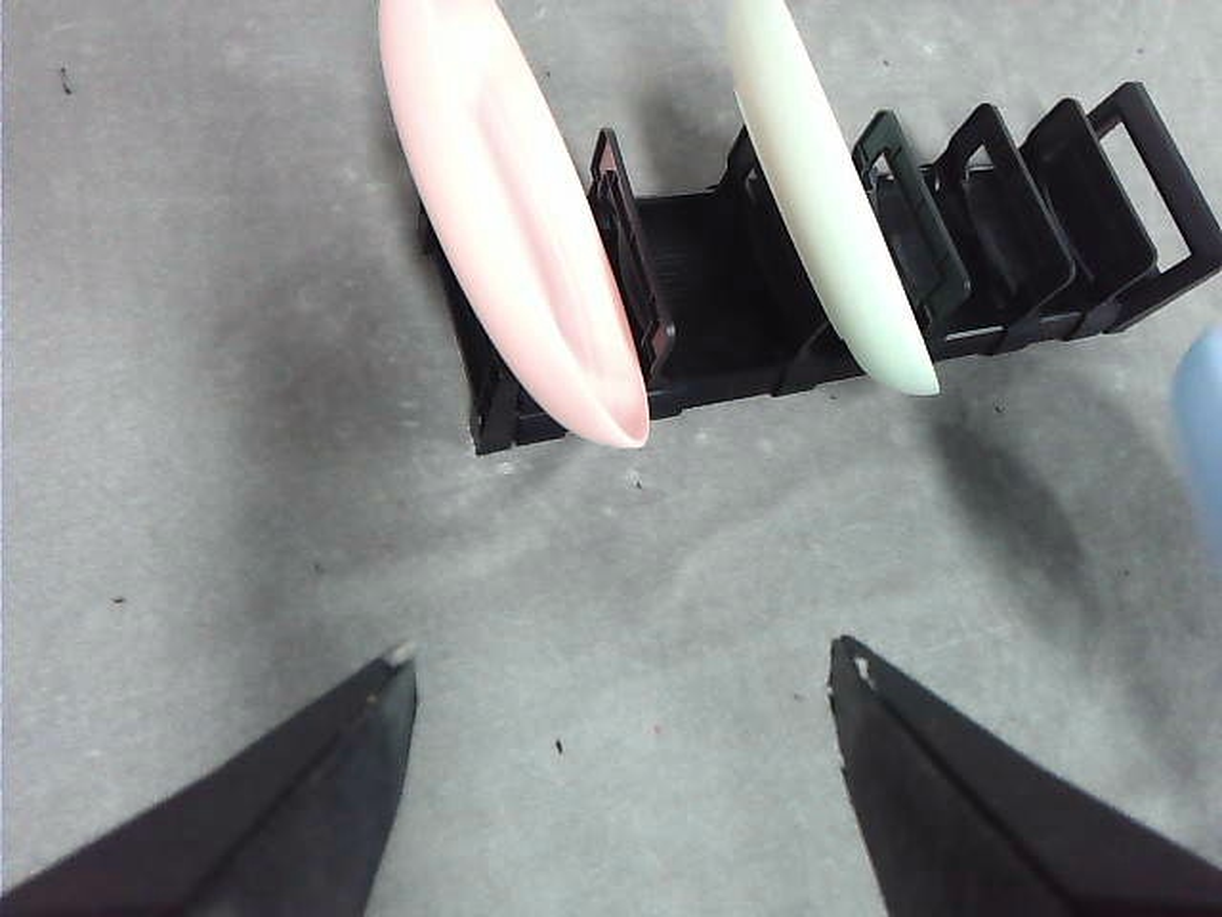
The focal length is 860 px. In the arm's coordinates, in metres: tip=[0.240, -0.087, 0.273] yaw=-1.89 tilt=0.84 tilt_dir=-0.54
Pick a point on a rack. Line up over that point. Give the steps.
Rack: at (707, 251)
Going straight down, the gripper lands at: (483, 808)
Offset right in the picture ≈ 0.097 m
Offset up in the picture ≈ 0.271 m
Picture right, in the arm's axes = (cos(yaw), sin(yaw)) = (cos(-1.89), sin(-1.89)) = (-0.314, -0.949)
Picture up, in the arm's axes = (-sin(yaw), cos(yaw)) = (0.949, -0.314)
Move = offset right × picture right + offset up × picture up = 0.097 × (-0.314, -0.949) + 0.271 × (0.949, -0.314) = (0.227, -0.177) m
Target = tip + move = (0.240, -0.087) + (0.227, -0.177) = (0.467, -0.264) m
Distance to move = √(0.227² + (-0.177)²) = 0.288 m
Lined up before moving (within 0.02 m)? 0.288 ≥ 0.02, so no
